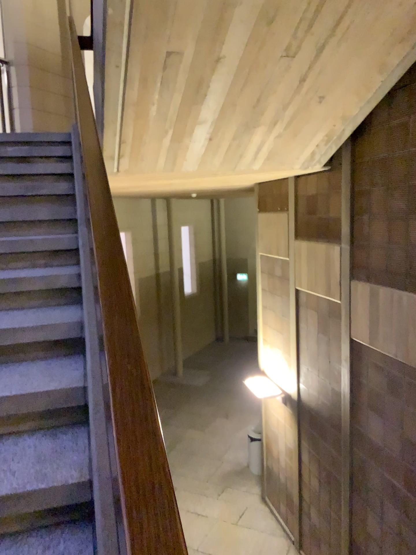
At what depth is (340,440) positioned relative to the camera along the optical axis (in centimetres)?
495

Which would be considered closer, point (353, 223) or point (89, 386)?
point (89, 386)

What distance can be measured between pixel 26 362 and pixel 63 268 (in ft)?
1.85

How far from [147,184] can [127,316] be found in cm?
456

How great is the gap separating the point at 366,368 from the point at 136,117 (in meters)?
3.03

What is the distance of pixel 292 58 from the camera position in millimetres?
3121

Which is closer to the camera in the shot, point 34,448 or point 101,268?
point 101,268

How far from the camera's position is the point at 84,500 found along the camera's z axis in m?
1.33

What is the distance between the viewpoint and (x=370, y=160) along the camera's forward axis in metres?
4.10

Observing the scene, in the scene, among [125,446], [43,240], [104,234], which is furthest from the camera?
[43,240]

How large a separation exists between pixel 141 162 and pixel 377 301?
2452 millimetres

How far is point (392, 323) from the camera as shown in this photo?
153 inches

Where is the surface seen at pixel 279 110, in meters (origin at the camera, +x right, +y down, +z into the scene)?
(0.57, -1.27, 3.67)

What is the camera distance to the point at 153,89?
3.19m

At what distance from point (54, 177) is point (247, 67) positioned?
1490 mm

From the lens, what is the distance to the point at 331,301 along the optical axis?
489cm

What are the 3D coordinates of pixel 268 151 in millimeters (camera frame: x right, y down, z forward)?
(580, -1127, 4383)

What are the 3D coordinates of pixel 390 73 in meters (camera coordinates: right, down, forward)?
(1.35, -1.46, 3.44)

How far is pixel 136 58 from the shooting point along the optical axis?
291cm

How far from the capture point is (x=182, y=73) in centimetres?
310

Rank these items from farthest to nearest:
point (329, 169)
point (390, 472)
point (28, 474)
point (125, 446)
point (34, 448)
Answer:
1. point (329, 169)
2. point (390, 472)
3. point (34, 448)
4. point (28, 474)
5. point (125, 446)

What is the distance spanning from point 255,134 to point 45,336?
2.77 meters

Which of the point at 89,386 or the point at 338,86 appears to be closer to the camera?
the point at 89,386
